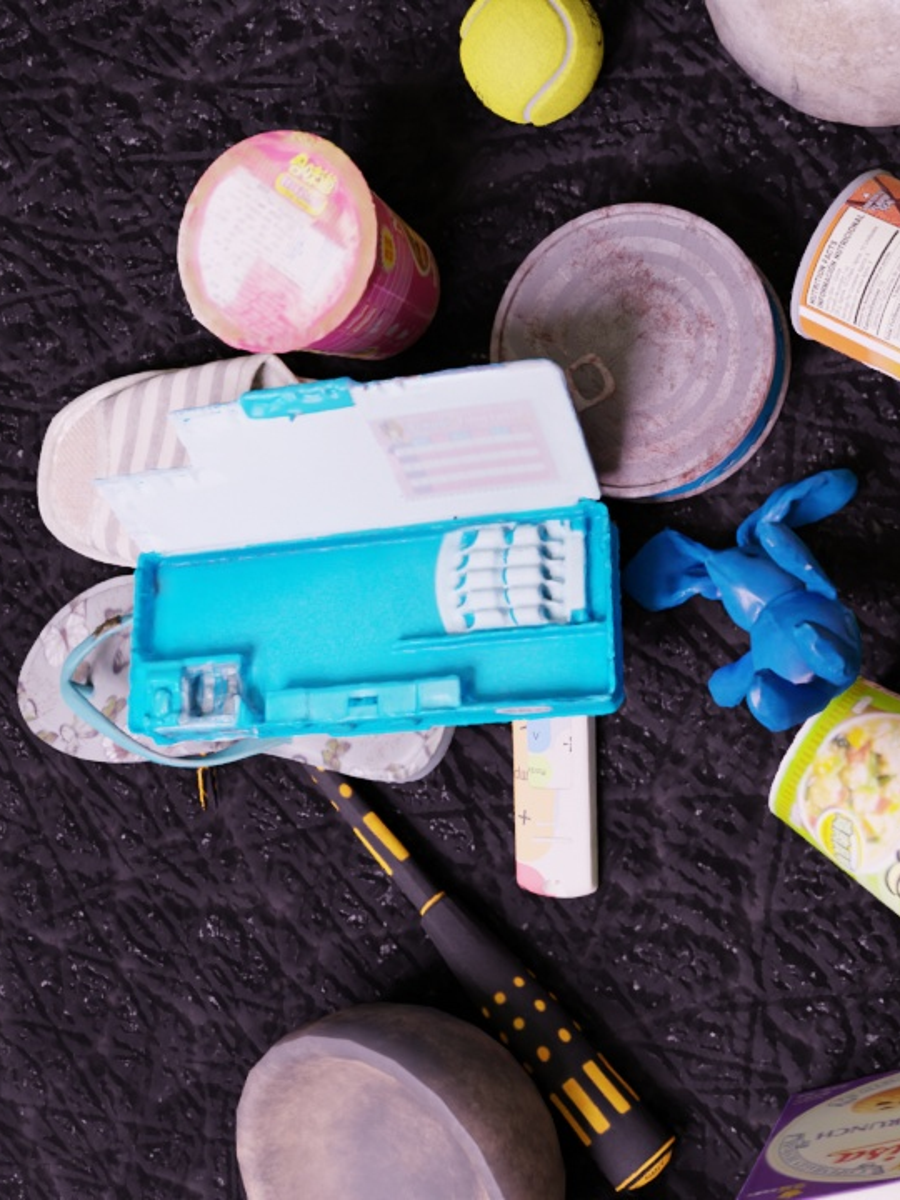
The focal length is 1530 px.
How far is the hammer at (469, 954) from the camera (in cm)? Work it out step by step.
Opposite edges: (307, 770), (656, 1179)
Real size parallel to the image plane ≈ 26.0 cm
Size in the image = sqrt((656 - 307)^2 + (1179 - 770)^2) = 538 px
Distance from the camera = focal length * real size / size in the image = 1530 * 26.0 / 538 = 73.9 cm
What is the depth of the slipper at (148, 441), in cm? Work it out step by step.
Opposite edges: (268, 354), (86, 558)
Real size parallel to the image plane ≈ 13.6 cm
Size in the image = sqrt((268 - 86)^2 + (558 - 354)^2) = 273 px
Distance from the camera = focal length * real size / size in the image = 1530 * 13.6 / 273 = 76.2 cm
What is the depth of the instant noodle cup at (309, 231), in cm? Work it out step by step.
Opposite edges: (178, 262), (436, 262)
Real size parallel to the image plane ≈ 12.1 cm
Size in the image = 436 - 178 = 258 px
Distance from the camera = focal length * real size / size in the image = 1530 * 12.1 / 258 = 71.8 cm
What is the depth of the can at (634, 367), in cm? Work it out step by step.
Opposite edges: (553, 231), (747, 461)
Real size parallel to the image plane ≈ 13.7 cm
Size in the image = sqrt((747 - 553)^2 + (461 - 231)^2) = 301 px
Distance from the camera = focal length * real size / size in the image = 1530 * 13.7 / 301 = 69.6 cm
